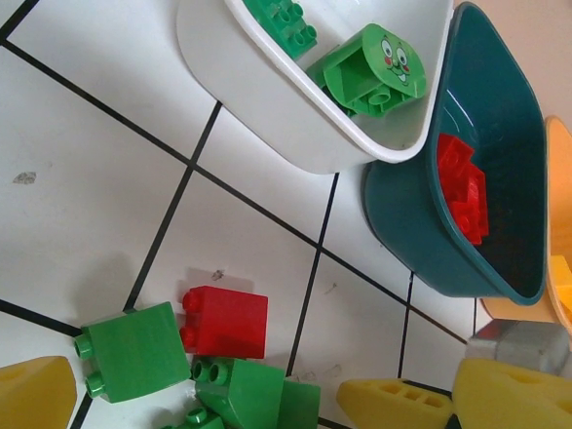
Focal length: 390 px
1. A card covers exactly one half of the image, left or right. Which half must it be if the green lego at (135, 351) is showing?
Right
2. For the green lego at (135, 351) to be kept by the crop, which half of the frame should be trimmed off, left or right?
Right
